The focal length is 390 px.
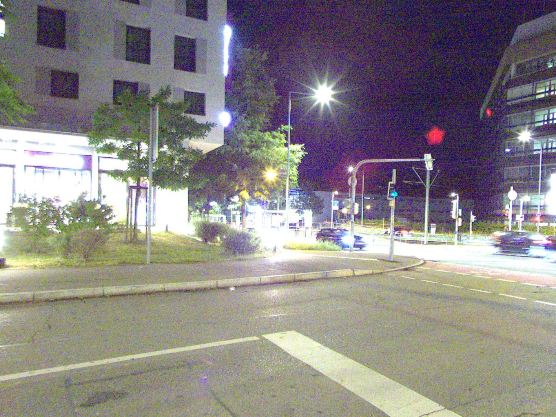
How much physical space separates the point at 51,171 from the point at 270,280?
50.3 ft

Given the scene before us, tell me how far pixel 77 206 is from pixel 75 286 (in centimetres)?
522

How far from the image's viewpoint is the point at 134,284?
702cm

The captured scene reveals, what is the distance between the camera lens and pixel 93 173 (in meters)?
19.2

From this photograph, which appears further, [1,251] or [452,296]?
[1,251]

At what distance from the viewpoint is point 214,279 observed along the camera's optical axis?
7947 mm

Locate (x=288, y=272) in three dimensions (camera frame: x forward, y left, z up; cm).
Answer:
(918, -24, -146)

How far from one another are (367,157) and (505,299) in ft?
52.6

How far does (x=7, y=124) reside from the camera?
15.3 meters

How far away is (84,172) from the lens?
63.2ft

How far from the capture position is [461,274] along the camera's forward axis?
1102cm

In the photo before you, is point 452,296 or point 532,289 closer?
point 452,296

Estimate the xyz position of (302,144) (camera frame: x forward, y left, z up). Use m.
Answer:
(33.28, -2.05, 5.23)

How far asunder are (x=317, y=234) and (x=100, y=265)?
17.3 metres

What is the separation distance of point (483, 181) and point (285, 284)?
77019 mm

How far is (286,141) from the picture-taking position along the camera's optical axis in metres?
28.6

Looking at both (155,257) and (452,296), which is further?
(155,257)

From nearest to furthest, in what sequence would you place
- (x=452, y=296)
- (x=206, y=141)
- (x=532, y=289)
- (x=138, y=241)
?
(x=452, y=296)
(x=532, y=289)
(x=138, y=241)
(x=206, y=141)

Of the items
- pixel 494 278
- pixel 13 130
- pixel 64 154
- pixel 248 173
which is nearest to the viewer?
pixel 494 278

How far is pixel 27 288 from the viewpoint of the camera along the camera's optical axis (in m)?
6.22

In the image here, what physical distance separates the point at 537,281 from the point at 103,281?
1043cm

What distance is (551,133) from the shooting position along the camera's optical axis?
54824mm

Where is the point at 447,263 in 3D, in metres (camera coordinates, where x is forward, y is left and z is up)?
(14.10, -6.10, -1.91)
